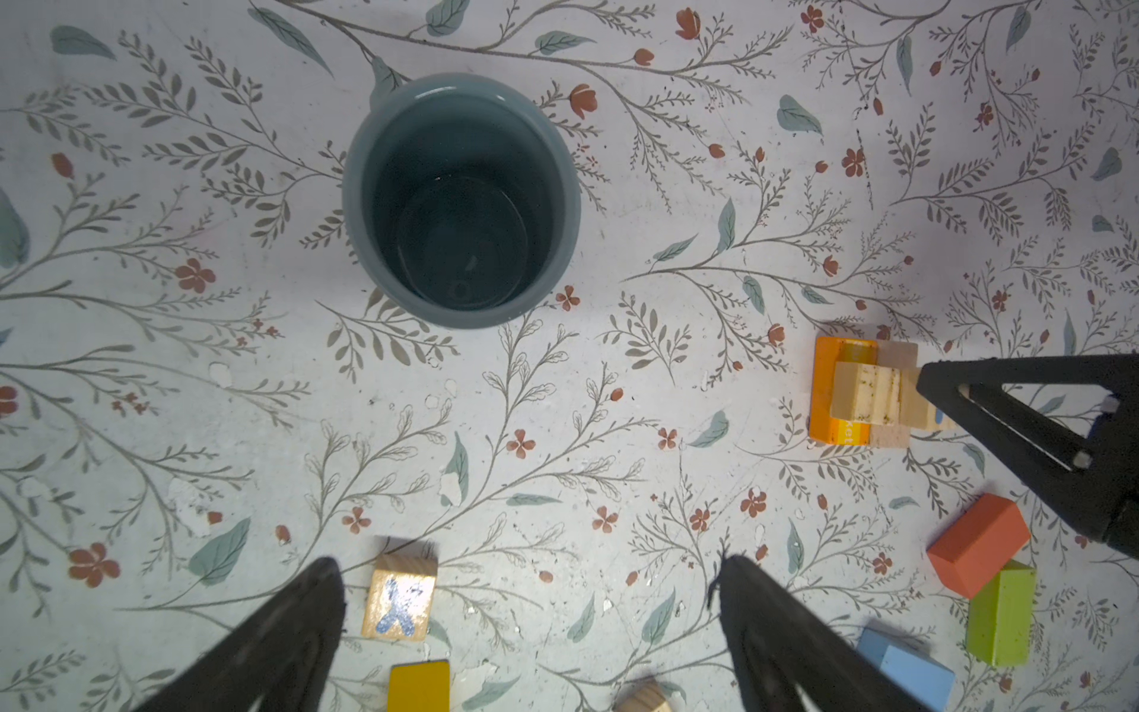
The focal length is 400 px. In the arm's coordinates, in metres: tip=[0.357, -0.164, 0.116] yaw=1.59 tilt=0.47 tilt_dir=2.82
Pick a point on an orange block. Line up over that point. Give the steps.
Orange block: at (986, 537)
Going straight down, the gripper lands at: (494, 452)
Offset right in the image ≈ 0.313 m
Offset up in the image ≈ -0.064 m
Image right, in the arm's axes = (cos(yaw), sin(yaw)) = (cos(1.59), sin(1.59)) = (-0.019, 1.000)
Image up, in the arm's axes = (-sin(yaw), cos(yaw)) = (-1.000, -0.019)
Move = offset right × image right + offset up × image up = 0.313 × (-0.019, 1.000) + (-0.064) × (-1.000, -0.019) = (0.058, 0.314) m
Goal = tip + move = (0.357, -0.164) + (0.058, 0.314) = (0.415, 0.150) m
Distance to move = √(0.058² + 0.314²) = 0.319 m
Already lined up (within 0.02 m)? 0.319 ≥ 0.02, so no
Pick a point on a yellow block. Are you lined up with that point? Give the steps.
Yellow block: at (417, 688)
Going straight down, the gripper lands at: (494, 452)
Offset right in the image ≈ -0.039 m
Offset up in the image ≈ -0.107 m
Image right, in the arm's axes = (cos(yaw), sin(yaw)) = (cos(1.59), sin(1.59)) = (-0.019, 1.000)
Image up, in the arm's axes = (-sin(yaw), cos(yaw)) = (-1.000, -0.019)
Move = offset right × image right + offset up × image up = -0.039 × (-0.019, 1.000) + (-0.107) × (-1.000, -0.019) = (0.108, -0.037) m
Goal = tip + move = (0.357, -0.164) + (0.108, -0.037) = (0.465, -0.201) m
Distance to move = √(0.108² + (-0.037)²) = 0.114 m
Lined up (within 0.02 m)? 0.114 ≥ 0.02, so no
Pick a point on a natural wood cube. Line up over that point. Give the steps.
Natural wood cube: at (397, 614)
Going straight down, the gripper lands at: (494, 452)
Offset right in the image ≈ -0.047 m
Offset up in the image ≈ -0.066 m
Image right, in the arm's axes = (cos(yaw), sin(yaw)) = (cos(1.59), sin(1.59)) = (-0.019, 1.000)
Image up, in the arm's axes = (-sin(yaw), cos(yaw)) = (-1.000, -0.019)
Move = offset right × image right + offset up × image up = -0.047 × (-0.019, 1.000) + (-0.066) × (-1.000, -0.019) = (0.067, -0.046) m
Goal = tip + move = (0.357, -0.164) + (0.067, -0.046) = (0.424, -0.210) m
Distance to move = √(0.067² + (-0.046)²) = 0.081 m
Already lined up (within 0.02 m)? 0.081 ≥ 0.02, so no
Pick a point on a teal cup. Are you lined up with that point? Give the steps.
Teal cup: at (460, 176)
Going straight down, the gripper lands at: (494, 452)
Offset right in the image ≈ -0.016 m
Offset up in the image ≈ 0.128 m
Image right, in the arm's axes = (cos(yaw), sin(yaw)) = (cos(1.59), sin(1.59)) = (-0.019, 1.000)
Image up, in the arm's axes = (-sin(yaw), cos(yaw)) = (-1.000, -0.019)
Move = offset right × image right + offset up × image up = -0.016 × (-0.019, 1.000) + 0.128 × (-1.000, -0.019) = (-0.128, -0.018) m
Goal = tip + move = (0.357, -0.164) + (-0.128, -0.018) = (0.229, -0.182) m
Distance to move = √((-0.128)² + (-0.018)²) = 0.129 m
Lined up (within 0.02 m)? 0.129 ≥ 0.02, so no
